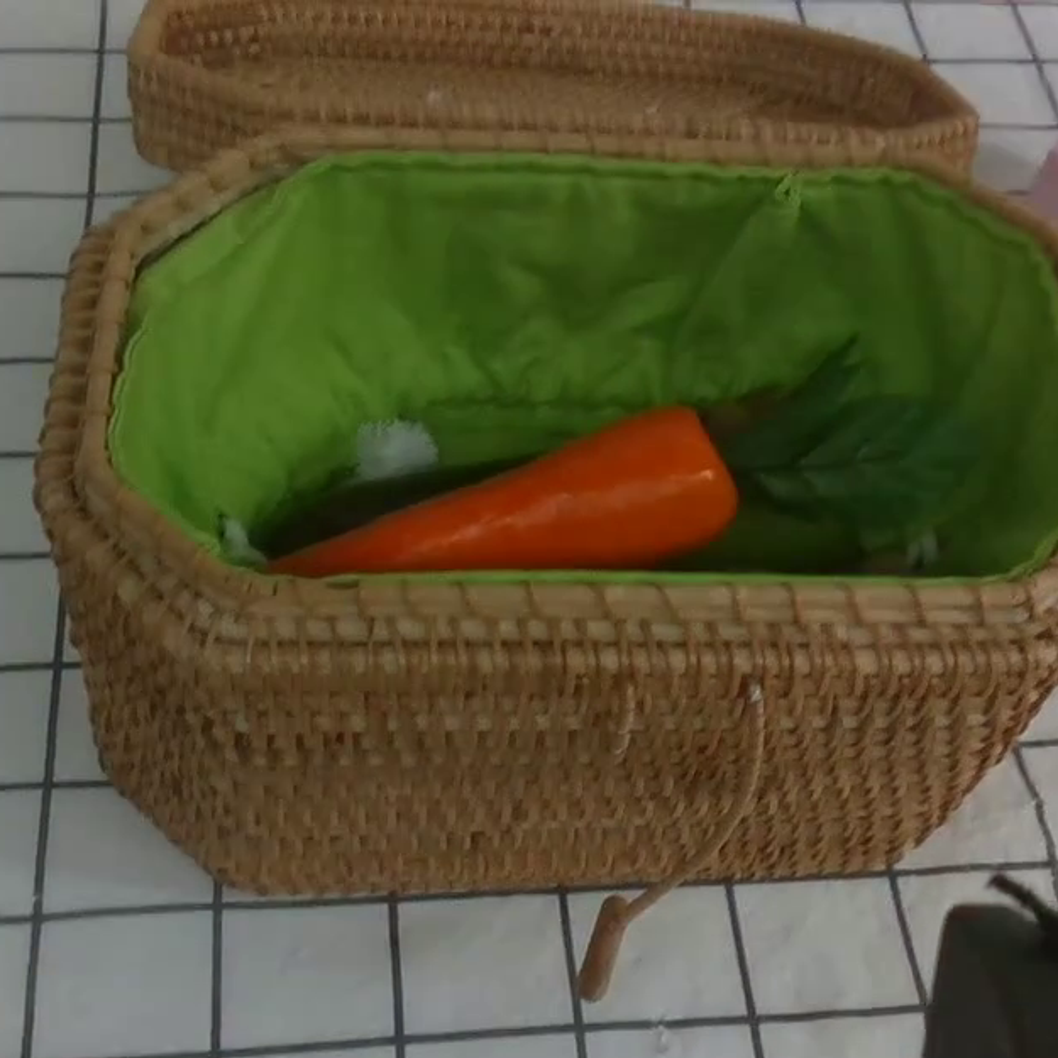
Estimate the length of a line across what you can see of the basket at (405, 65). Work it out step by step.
Actual span ≈ 27.4 cm
Edges: (131, 83), (948, 87)
Span in the image = √((948 − 131)² + (87 − 83)²) = 817 px
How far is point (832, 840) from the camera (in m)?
0.415
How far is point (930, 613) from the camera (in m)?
0.342
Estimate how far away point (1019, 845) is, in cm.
44.9
